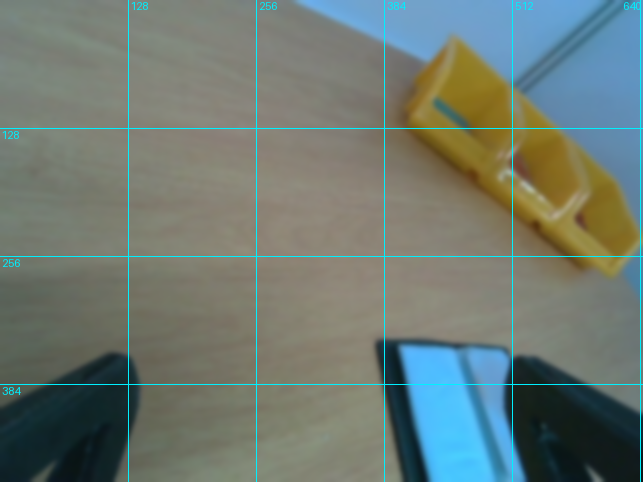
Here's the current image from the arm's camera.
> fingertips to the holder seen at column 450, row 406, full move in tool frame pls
9.3 centimetres to the right, 16.0 centimetres down and 13.1 centimetres forward from the fingertips.
